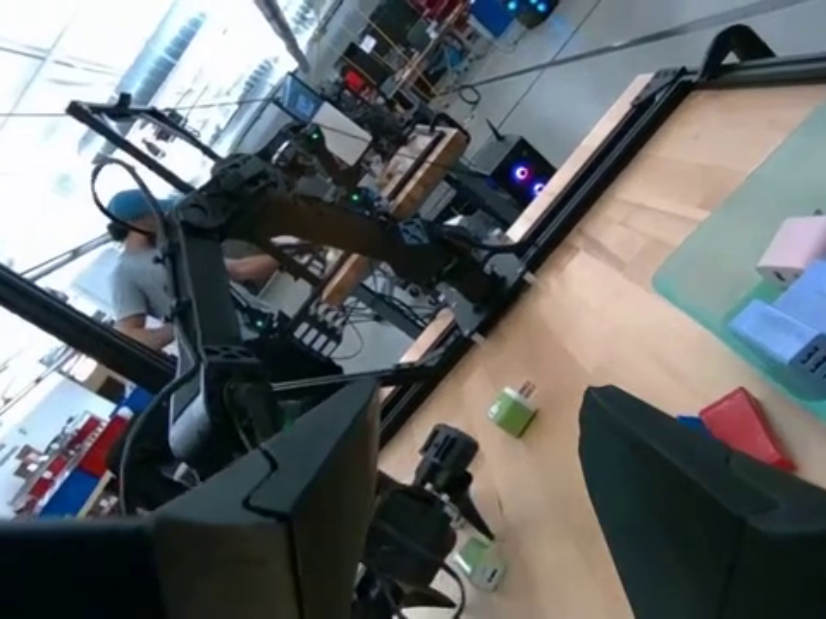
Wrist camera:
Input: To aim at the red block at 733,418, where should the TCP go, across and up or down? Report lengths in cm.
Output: right: 18.2 cm, down: 13.7 cm
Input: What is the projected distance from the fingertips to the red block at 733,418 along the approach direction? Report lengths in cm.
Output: 21.0 cm
